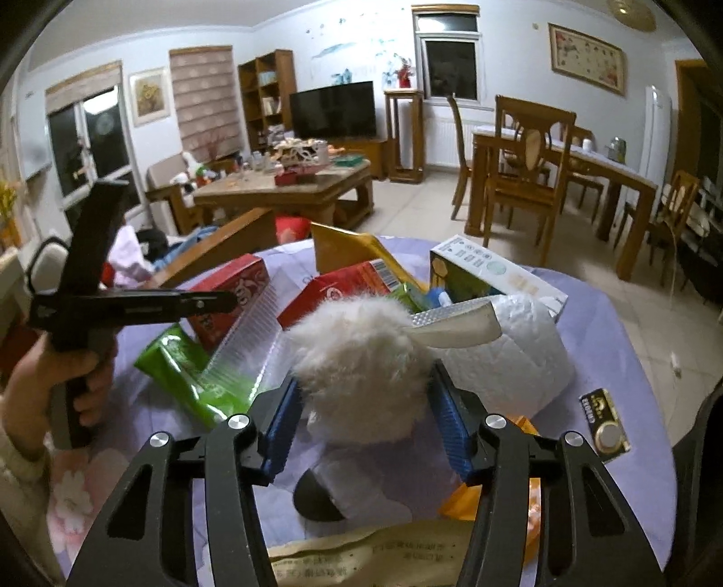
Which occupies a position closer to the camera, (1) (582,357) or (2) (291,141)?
(1) (582,357)

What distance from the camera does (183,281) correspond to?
0.657 m

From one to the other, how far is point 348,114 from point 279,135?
3.607 ft

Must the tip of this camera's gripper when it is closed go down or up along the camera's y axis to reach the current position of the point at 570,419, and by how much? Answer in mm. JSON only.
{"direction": "down", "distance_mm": 50}

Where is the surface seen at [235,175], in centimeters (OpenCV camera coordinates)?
(-116.1, -114.7, 214.8)

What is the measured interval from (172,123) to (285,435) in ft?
12.715

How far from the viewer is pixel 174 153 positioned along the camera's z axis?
2468mm

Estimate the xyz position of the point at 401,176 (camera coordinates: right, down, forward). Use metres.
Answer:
(0.428, -1.427, 2.924)

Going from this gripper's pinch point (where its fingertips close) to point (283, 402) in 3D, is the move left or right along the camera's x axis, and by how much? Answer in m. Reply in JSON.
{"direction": "left", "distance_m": 0.029}

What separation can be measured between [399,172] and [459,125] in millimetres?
1372

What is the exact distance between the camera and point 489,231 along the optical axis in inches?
58.62

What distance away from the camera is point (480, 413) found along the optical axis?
0.080m

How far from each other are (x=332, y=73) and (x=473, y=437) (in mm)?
4027

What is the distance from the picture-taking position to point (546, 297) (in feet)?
0.569

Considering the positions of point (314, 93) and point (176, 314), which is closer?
point (176, 314)

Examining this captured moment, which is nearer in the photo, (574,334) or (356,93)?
(574,334)

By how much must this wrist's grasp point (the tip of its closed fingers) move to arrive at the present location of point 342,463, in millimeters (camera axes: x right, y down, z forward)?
(-13, 55, 10)

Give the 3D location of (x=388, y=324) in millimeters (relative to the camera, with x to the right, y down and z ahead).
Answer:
(10, 9, 110)

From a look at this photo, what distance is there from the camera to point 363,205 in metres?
2.164

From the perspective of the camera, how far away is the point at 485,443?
0.227ft

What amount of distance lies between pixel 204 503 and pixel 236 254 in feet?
2.696

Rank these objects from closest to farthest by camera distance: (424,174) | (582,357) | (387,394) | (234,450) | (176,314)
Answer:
(234,450), (387,394), (176,314), (582,357), (424,174)

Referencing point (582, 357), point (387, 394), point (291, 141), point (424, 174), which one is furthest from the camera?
point (424, 174)

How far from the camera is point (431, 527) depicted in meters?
0.089

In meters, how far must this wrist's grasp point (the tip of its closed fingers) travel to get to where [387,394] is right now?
0.023

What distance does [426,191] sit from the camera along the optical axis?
265.3cm

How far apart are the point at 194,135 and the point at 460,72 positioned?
335.6cm
